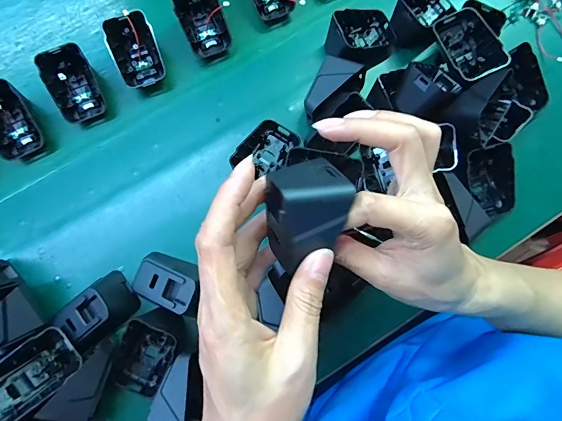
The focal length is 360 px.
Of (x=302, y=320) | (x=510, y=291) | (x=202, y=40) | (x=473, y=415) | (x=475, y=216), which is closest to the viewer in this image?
(x=302, y=320)

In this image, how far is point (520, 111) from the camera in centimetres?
33.4

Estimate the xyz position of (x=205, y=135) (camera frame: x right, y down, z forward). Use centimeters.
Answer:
(-7.5, -7.6, 35.5)

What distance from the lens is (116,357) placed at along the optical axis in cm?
31.4

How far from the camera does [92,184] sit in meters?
0.348

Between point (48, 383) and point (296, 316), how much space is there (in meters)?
0.251

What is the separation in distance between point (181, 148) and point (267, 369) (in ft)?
0.775

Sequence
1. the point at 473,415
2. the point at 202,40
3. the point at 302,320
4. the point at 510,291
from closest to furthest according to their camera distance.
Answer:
1. the point at 302,320
2. the point at 473,415
3. the point at 510,291
4. the point at 202,40

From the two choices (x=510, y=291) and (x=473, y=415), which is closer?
(x=473, y=415)

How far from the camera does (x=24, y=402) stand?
295mm

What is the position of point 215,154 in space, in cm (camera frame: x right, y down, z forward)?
(-6.4, -5.6, 34.9)

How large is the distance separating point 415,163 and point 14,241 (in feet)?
1.169

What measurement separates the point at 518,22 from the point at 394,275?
0.347 m

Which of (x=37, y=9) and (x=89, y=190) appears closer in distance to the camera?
(x=89, y=190)

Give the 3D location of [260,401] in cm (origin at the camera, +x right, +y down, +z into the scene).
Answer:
(-1.0, 9.0, 18.0)

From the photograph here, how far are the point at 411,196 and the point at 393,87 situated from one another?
0.170m

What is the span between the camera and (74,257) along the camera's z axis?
344mm

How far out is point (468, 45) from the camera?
346mm

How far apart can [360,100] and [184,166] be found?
17.8 cm

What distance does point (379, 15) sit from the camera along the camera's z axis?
1.187 feet

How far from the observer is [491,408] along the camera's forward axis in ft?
0.733

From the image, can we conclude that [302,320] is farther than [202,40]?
No

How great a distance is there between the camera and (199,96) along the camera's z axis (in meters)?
0.365
